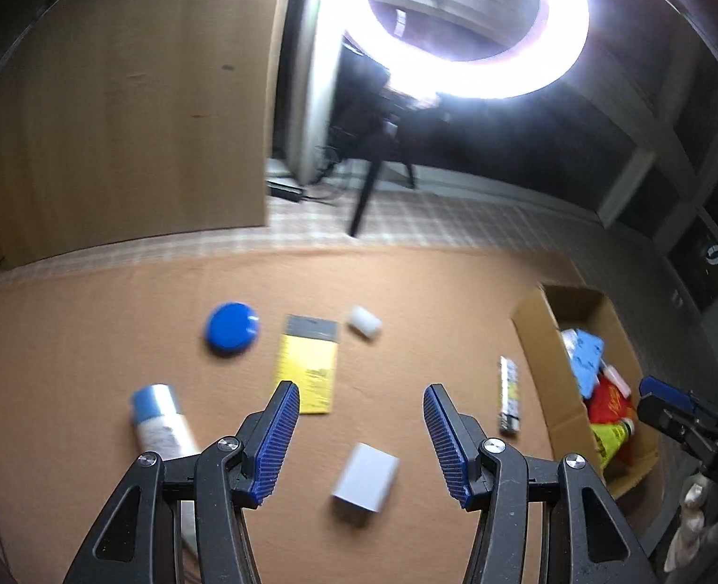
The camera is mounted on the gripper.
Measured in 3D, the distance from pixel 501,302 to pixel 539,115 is 45 cm.
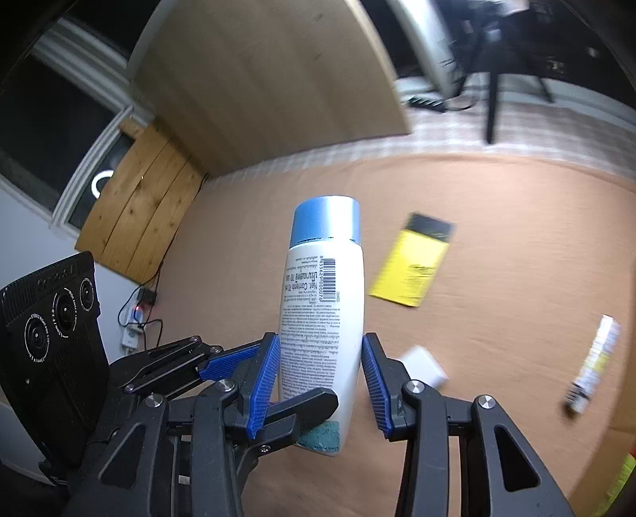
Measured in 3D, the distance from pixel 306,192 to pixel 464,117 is 25 cm.
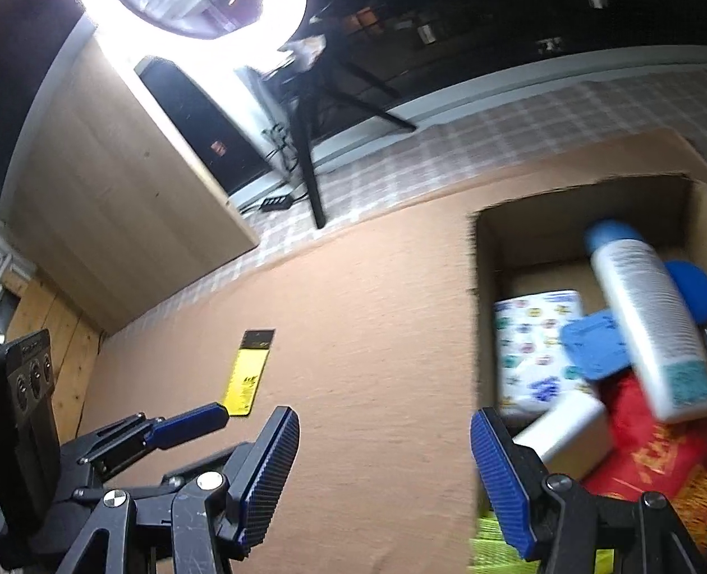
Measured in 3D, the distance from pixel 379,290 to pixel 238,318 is 19 cm.
